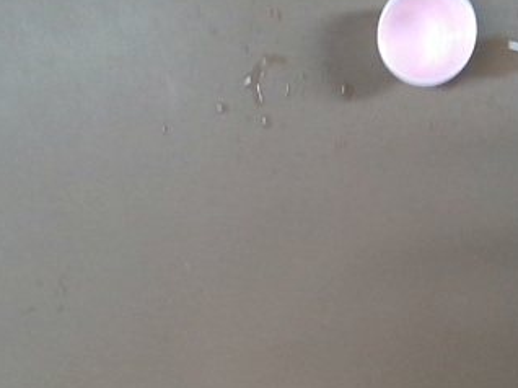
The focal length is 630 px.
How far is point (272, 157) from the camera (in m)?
0.60
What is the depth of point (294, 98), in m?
0.58
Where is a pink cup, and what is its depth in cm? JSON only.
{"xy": [429, 25], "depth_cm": 52.1}
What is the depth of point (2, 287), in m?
0.64
